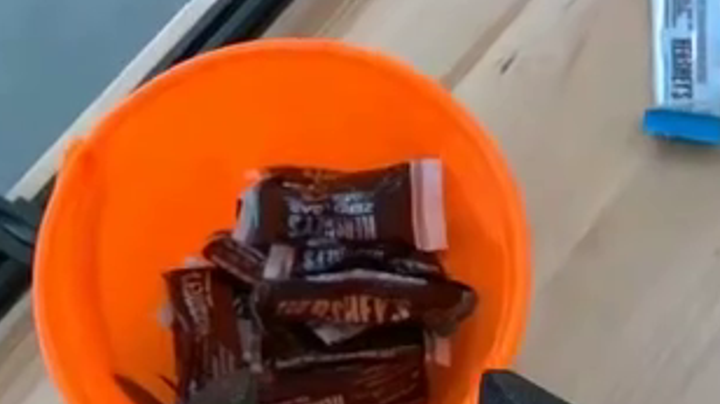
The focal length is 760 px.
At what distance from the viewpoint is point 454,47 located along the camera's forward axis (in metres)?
0.376

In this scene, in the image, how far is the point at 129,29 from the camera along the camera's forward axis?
1.462m

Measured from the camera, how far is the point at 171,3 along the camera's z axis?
1475 millimetres

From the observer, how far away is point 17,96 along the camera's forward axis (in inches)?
56.28

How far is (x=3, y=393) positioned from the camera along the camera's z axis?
1.077 ft

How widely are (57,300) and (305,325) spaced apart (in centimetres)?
8.8

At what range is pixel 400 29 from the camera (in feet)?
1.256

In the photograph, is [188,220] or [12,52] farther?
[12,52]

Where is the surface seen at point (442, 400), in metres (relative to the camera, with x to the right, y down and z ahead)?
(0.031, 0.074, 0.280)

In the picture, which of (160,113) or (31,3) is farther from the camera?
(31,3)

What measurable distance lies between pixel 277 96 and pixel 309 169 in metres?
0.032

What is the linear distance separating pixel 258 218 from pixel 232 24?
5.58 inches

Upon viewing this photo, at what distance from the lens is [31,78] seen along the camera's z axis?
144.3 centimetres

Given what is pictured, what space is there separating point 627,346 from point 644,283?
2.8cm

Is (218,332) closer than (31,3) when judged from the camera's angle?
Yes

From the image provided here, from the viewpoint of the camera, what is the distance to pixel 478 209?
0.807ft

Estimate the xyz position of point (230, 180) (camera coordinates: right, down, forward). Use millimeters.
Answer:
(-50, -8, 289)

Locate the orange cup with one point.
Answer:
(279, 272)
